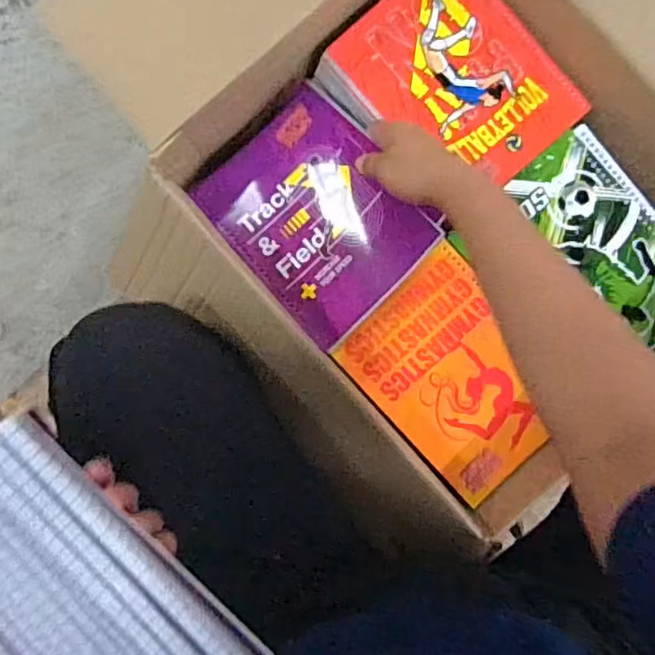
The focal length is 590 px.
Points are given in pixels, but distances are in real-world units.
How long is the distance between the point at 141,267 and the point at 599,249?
0.423 metres

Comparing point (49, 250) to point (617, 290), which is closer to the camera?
point (617, 290)

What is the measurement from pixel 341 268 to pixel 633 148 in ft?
0.928

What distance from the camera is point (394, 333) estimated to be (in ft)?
1.759

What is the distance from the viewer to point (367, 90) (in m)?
0.537

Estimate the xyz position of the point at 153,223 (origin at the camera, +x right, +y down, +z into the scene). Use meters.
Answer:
(-0.148, -0.088, 0.502)

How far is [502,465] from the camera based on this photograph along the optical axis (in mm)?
534

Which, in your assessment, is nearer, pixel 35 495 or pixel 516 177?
pixel 35 495

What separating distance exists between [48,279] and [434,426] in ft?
2.075

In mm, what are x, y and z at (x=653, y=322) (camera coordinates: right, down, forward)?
(297, -5, 536)

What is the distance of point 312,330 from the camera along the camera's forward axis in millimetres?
529

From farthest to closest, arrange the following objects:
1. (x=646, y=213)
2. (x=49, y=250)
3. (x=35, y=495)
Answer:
(x=49, y=250), (x=646, y=213), (x=35, y=495)

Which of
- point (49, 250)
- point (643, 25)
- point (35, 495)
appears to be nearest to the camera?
point (35, 495)

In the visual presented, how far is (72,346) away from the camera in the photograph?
0.466 metres

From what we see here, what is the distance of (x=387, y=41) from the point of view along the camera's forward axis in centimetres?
53.2

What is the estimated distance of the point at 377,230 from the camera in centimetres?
51.2

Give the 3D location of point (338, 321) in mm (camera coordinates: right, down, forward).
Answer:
(10, -5, 523)

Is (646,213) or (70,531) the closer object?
(70,531)

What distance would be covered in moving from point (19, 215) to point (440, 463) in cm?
71.8

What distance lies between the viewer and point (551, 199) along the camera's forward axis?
0.537 metres

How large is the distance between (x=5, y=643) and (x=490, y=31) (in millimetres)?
568

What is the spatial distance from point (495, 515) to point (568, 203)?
0.286 m

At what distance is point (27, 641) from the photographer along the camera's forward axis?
0.256 meters
